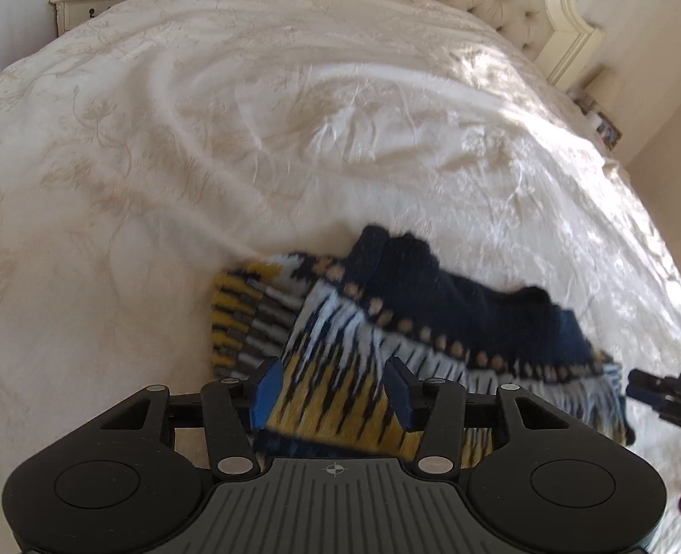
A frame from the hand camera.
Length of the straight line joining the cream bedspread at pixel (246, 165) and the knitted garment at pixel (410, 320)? 18.6 centimetres.
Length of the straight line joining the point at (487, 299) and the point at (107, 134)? 39.5 centimetres.
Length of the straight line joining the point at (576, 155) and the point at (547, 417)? 99.3 centimetres.
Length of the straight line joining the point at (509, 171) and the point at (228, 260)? 44.6 centimetres.
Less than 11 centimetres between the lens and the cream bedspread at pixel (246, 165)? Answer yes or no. No.
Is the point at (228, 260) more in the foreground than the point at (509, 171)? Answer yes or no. Yes.
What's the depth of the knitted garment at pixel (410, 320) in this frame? 23.1 centimetres.
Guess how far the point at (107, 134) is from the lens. 24.6 centimetres.
